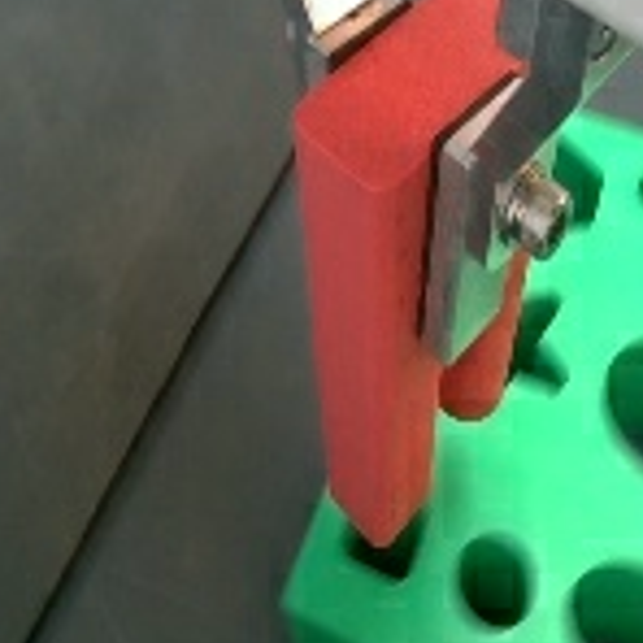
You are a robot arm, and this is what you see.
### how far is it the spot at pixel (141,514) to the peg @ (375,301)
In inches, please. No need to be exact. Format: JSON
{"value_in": 8}

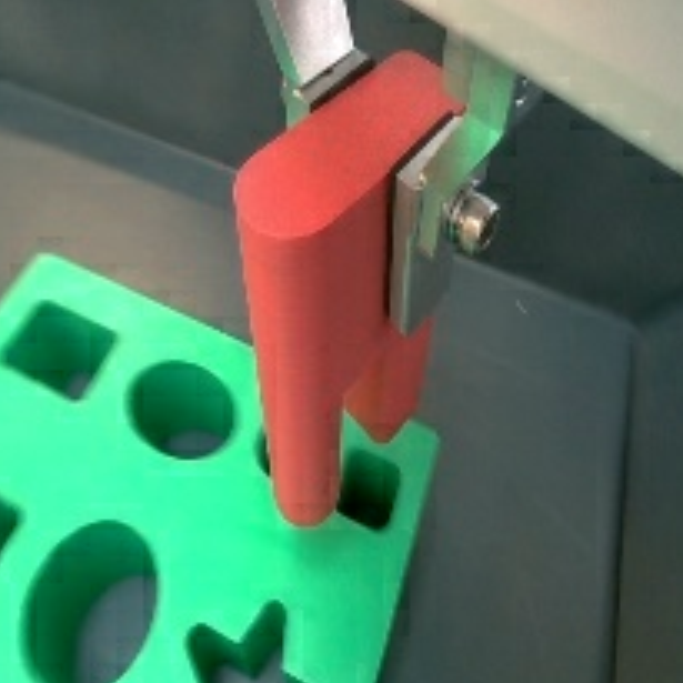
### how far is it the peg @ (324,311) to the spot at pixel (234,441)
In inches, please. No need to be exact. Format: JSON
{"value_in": 5}

